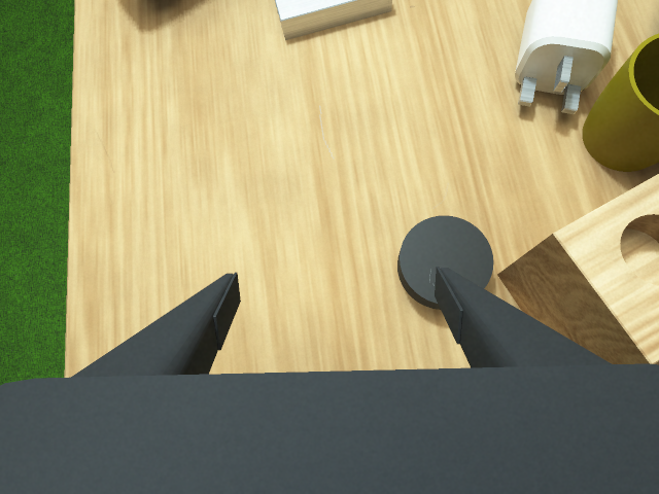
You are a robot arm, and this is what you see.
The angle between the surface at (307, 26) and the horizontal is 90°.
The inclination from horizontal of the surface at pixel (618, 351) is 90°.
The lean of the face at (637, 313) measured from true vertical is 90°.
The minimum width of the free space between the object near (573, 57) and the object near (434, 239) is 7 cm.
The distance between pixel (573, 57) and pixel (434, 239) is 11 cm.
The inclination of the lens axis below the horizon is 73°.
